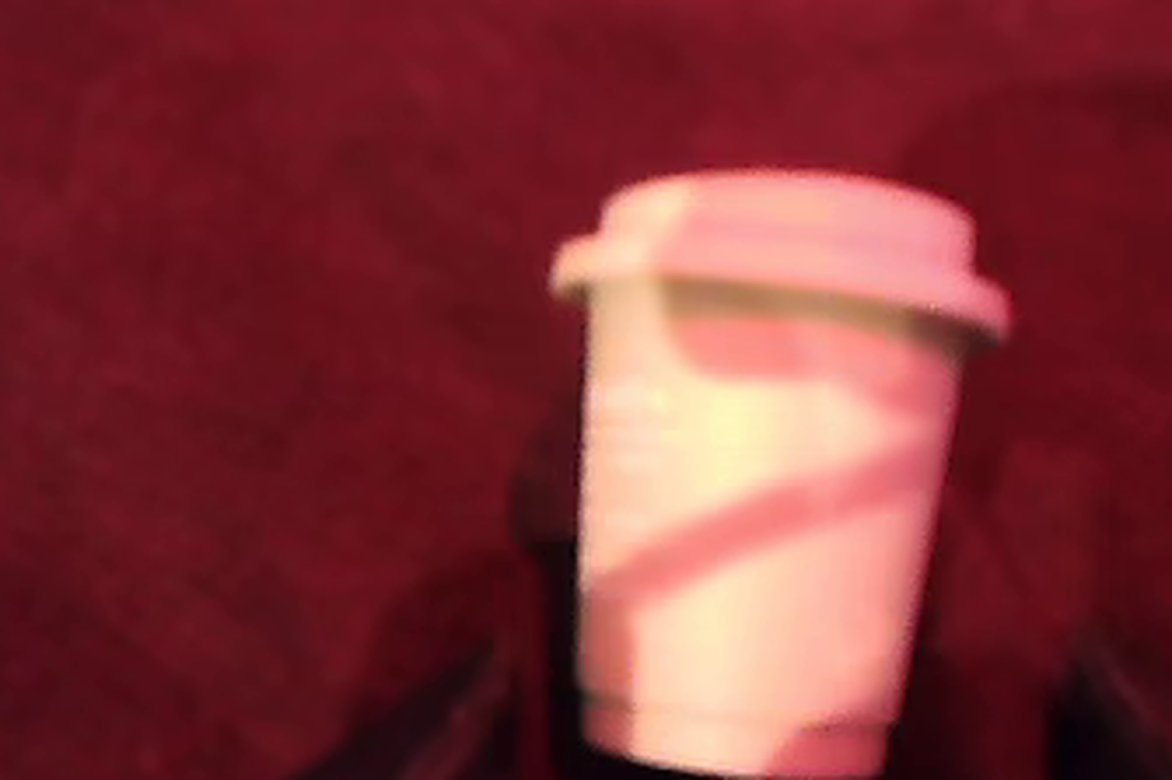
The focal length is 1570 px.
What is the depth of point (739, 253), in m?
0.108
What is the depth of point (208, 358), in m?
0.150
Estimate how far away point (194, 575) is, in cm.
13.7
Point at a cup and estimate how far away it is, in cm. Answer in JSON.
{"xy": [781, 320], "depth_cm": 11.1}
